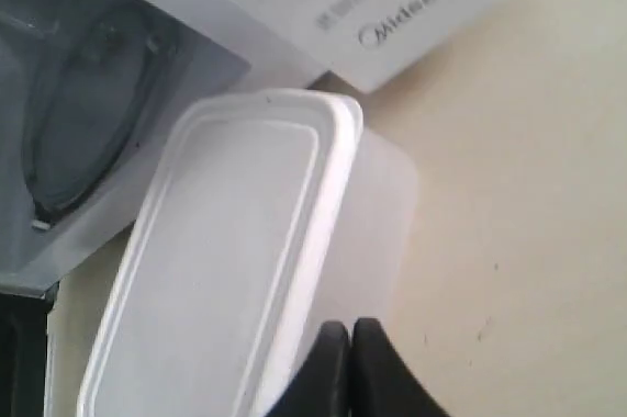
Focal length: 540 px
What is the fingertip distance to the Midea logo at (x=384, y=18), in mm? around 151 millimetres
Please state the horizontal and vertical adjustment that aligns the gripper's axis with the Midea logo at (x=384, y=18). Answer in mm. 16 millimetres to the right, 70 millimetres up
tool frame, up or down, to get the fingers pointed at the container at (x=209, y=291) down
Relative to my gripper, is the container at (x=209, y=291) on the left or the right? left
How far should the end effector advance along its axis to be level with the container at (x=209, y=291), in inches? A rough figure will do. around 4 inches
